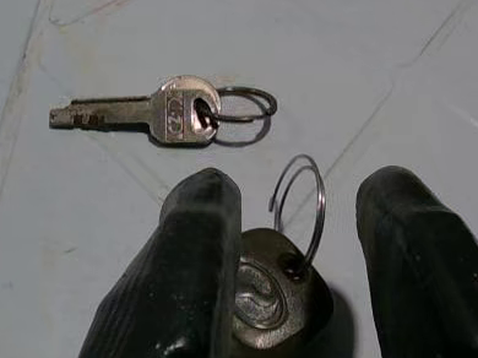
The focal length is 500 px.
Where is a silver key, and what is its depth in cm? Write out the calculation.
Pixel: (172, 115)
Opposite edges: (50, 110), (220, 110)
Size in pixels = 220 − 50 = 170 px
Real size ≈ 5.1 cm
Distance from the camera = focal length × real size / size in pixels = 500 × 5.1 / 170 = 15.0 cm
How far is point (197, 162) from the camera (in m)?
0.15
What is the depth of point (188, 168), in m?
0.15
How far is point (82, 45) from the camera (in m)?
0.17
